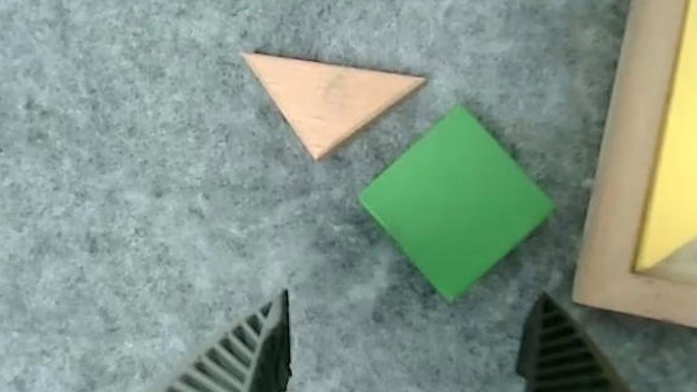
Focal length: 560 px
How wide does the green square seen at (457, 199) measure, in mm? 35 mm.
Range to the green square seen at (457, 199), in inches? 5.5 in.
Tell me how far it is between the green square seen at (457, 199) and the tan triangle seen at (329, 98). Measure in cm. 4.3 cm.
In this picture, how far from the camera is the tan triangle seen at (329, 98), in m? 0.148 m.
